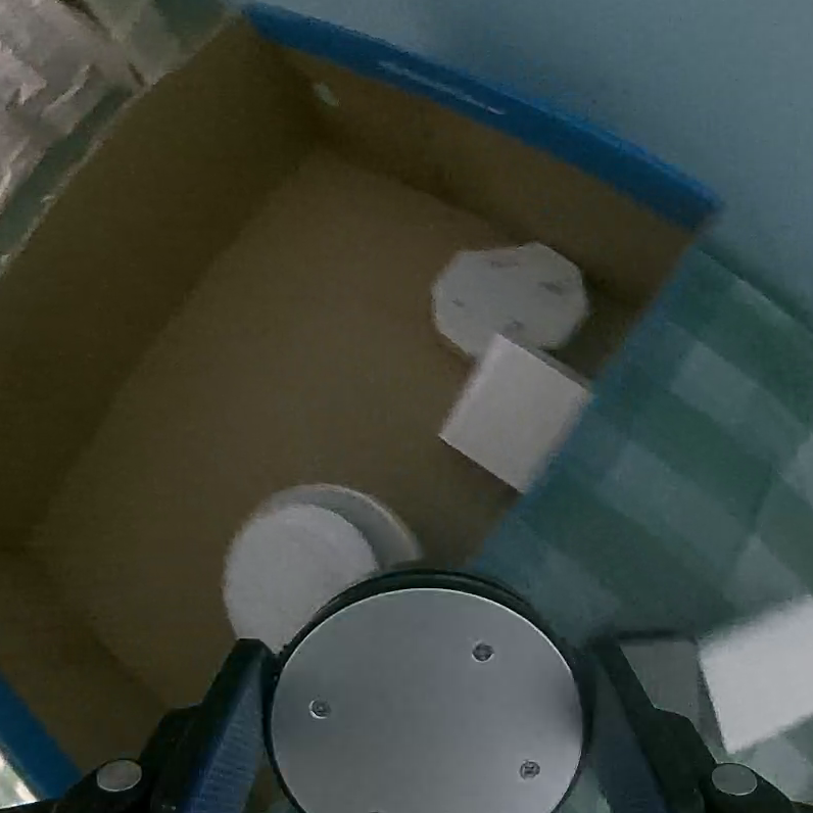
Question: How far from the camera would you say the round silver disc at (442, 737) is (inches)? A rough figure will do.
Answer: 4 inches

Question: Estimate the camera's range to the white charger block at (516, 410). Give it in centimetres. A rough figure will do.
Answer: 25 centimetres

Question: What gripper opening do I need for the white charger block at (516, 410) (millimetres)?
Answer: 45 millimetres

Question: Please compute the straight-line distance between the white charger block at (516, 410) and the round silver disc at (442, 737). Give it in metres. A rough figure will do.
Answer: 0.17 metres

